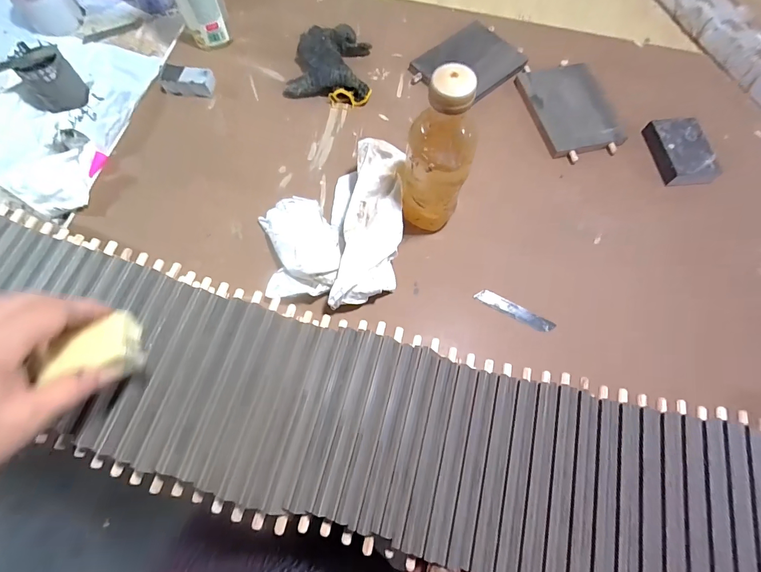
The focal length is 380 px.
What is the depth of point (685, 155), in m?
0.540
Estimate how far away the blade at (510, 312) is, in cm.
47.4
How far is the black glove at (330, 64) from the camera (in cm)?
58.8
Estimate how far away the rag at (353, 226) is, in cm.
47.0
